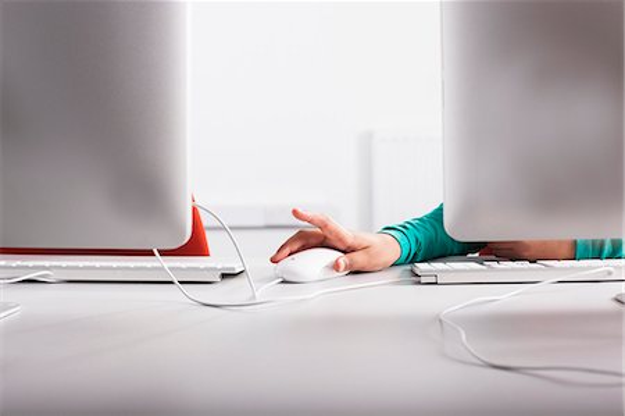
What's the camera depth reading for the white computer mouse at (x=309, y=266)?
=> Looks like 138.1 cm.
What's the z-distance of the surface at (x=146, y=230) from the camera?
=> I'd estimate 112.7 cm.
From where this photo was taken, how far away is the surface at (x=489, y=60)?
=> Looks like 107.9 cm.
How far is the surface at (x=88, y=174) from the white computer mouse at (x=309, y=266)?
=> I get 39.7 cm.
